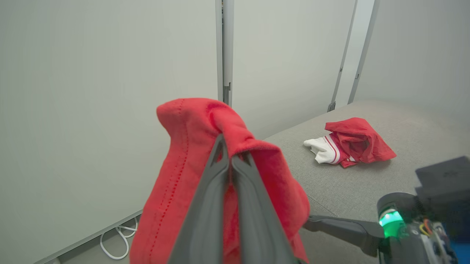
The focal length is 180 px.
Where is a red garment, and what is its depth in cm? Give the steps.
Location: (360, 142)
Edge pixels: (355, 117), (364, 162)
Size in the image = sqrt((364 - 355)^2 + (162 - 117)^2) = 46 px
True size ≈ 12.2 cm
Depth = focal length * true size / size in the image = 180 * 12.2 / 46 = 47.7 cm
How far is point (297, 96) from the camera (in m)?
1.10
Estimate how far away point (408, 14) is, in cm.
92.4
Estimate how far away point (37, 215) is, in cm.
46.4
